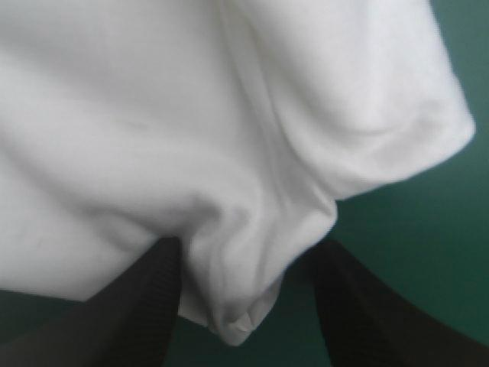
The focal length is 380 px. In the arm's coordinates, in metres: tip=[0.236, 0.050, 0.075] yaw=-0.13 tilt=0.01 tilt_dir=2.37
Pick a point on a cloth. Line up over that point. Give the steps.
Cloth: pixel (215, 124)
Spot straight below the gripper: (247, 265)
Gap right in the image ≈ -0.010 m
Gap up in the image ≈ 0.047 m
Image right, in the arm's axes = (cos(yaw), sin(yaw)) = (cos(-0.13), sin(-0.13)) = (0.992, -0.130)
Image up, in the arm's axes = (-sin(yaw), cos(yaw)) = (0.130, 0.992)
Move = gap right × image right + gap up × image up = -0.010 × (0.992, -0.130) + 0.047 × (0.130, 0.992) = (-0.004, 0.048) m
Goal = tip + move = (0.236, 0.050) + (-0.004, 0.048) = (0.232, 0.098) m
Length of the move = √((-0.004)² + 0.048²) = 0.048 m
Lined up to begin with (within 0.02 m)? 0.048 ≥ 0.02, so no
